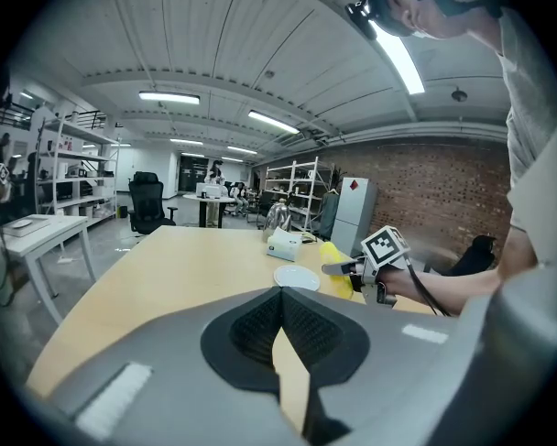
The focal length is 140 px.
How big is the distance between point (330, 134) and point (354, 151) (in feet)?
2.342

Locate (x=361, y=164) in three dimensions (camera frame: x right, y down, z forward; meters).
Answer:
(1.822, -1.289, 2.631)

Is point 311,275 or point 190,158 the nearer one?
point 311,275

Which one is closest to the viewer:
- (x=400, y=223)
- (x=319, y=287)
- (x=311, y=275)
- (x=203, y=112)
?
(x=319, y=287)

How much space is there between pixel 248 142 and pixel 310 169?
2.624 meters

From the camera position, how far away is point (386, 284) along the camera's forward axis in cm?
22.9

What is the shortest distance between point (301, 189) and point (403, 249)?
3.972m

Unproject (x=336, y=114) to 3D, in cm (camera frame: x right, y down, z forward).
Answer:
(119.1, -223.8, 226.2)

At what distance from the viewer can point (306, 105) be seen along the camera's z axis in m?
2.213

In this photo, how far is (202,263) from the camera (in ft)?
1.430

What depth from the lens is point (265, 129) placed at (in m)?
3.608

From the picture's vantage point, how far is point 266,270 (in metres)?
0.472

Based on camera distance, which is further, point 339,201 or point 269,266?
point 339,201

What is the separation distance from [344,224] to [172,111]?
193.95 inches

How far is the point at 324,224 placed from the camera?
9.411 feet

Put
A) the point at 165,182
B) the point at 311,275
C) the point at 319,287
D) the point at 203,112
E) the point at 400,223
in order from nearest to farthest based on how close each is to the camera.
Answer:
1. the point at 319,287
2. the point at 311,275
3. the point at 400,223
4. the point at 203,112
5. the point at 165,182

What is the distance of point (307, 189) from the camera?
3963 mm

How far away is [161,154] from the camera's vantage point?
4.145m

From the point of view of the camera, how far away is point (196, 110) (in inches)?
100.15

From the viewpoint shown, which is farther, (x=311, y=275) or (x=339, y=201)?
(x=339, y=201)

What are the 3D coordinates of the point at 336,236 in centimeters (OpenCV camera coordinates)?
(114.4, 27.2, 258.9)

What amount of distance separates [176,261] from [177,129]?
5423mm

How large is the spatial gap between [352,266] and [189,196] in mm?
2681
